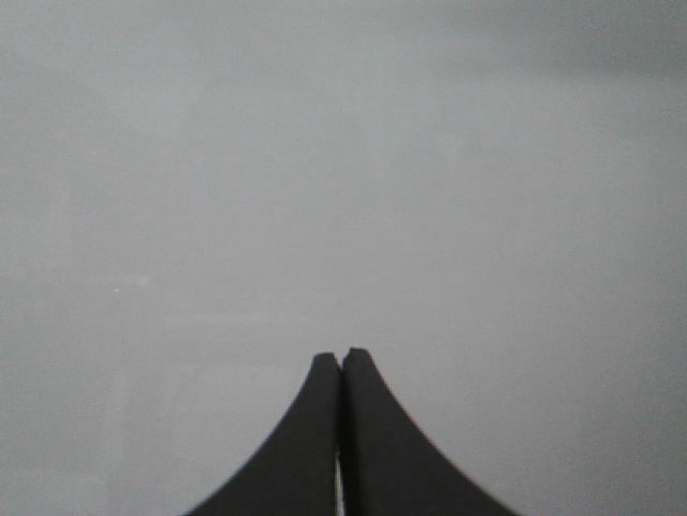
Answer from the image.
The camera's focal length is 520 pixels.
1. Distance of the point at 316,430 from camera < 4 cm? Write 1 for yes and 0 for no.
0
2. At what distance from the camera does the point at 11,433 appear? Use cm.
28.0
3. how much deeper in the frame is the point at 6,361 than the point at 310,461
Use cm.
20.4
